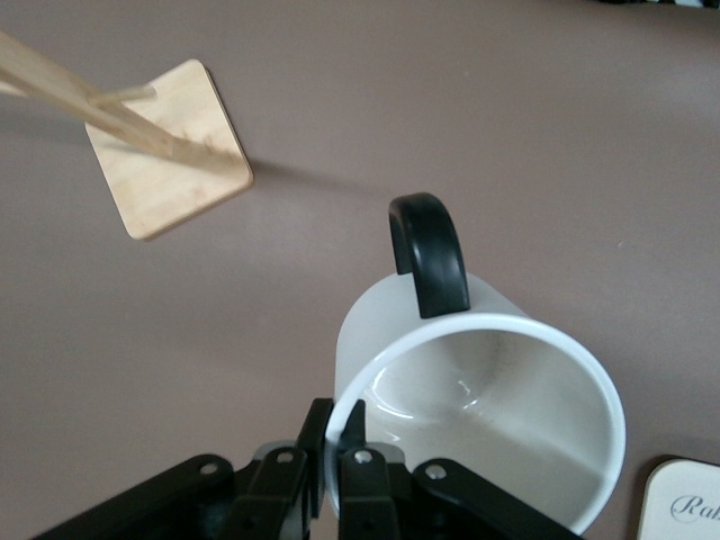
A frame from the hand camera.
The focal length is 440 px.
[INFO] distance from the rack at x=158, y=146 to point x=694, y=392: 60 cm
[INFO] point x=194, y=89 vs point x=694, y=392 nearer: Point x=694, y=392
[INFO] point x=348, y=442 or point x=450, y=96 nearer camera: Point x=348, y=442
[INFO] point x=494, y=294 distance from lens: 15 cm
